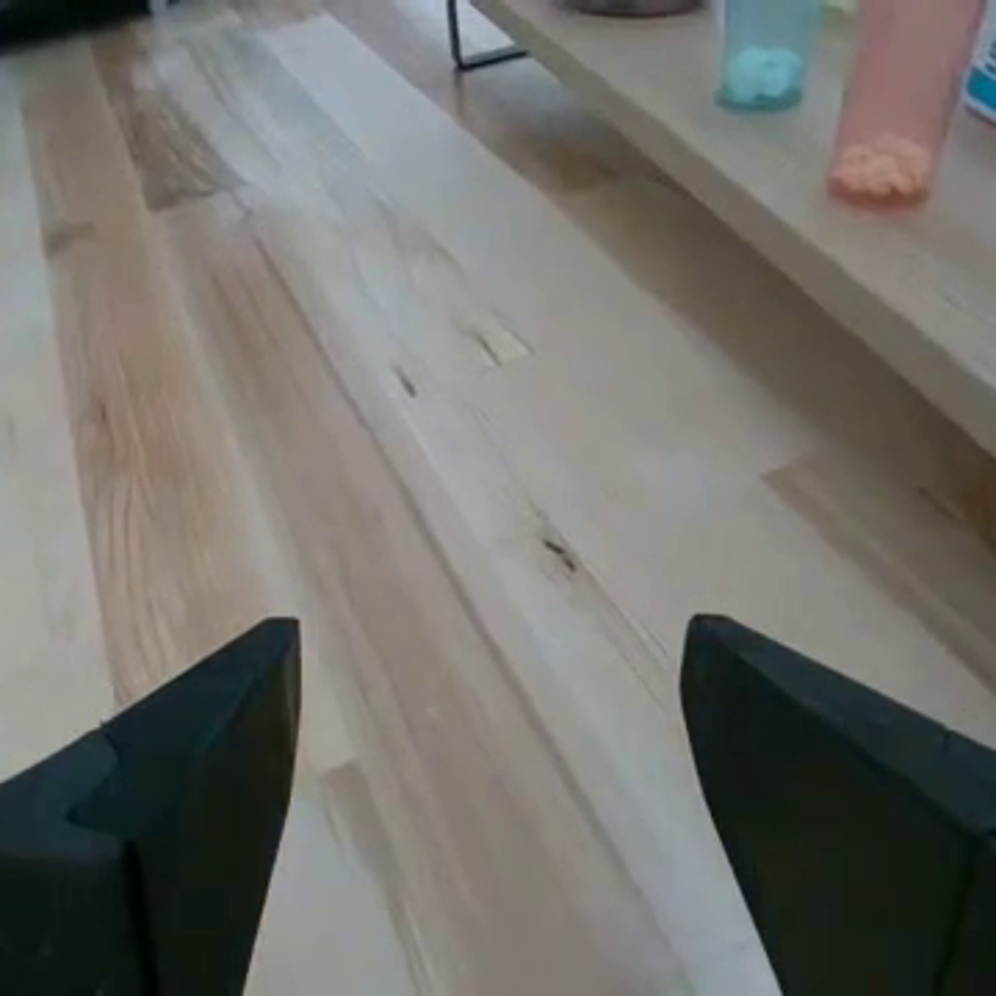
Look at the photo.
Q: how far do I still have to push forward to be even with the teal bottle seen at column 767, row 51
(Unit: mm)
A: Around 167 millimetres forward.
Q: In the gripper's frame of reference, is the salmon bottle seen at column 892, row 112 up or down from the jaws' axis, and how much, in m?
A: It's 0.068 metres up.
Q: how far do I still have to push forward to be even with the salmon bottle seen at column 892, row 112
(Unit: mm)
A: Around 116 millimetres forward.
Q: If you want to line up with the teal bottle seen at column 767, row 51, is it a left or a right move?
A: Right, judging by the image.
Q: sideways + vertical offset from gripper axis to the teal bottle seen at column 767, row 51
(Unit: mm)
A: Move 82 millimetres to the right and 86 millimetres up.
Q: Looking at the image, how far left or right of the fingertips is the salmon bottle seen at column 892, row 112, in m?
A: Probably 0.093 metres to the right.
